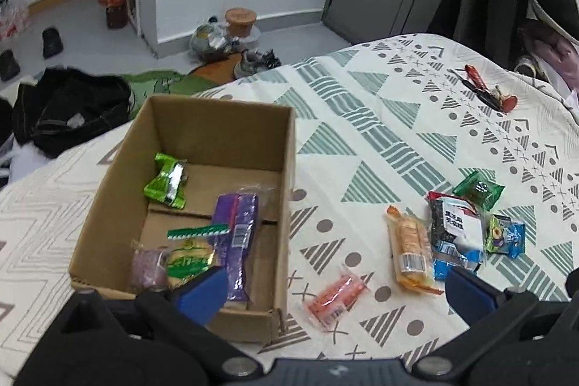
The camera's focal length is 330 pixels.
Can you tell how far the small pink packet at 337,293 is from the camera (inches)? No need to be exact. 12 in
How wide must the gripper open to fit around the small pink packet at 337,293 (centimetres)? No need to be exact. 3 cm
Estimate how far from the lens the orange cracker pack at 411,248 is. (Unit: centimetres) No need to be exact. 32 cm
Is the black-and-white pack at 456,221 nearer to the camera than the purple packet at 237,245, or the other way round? The purple packet
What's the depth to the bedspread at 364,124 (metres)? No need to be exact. 0.47 m
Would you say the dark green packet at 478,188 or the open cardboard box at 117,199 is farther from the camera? The dark green packet
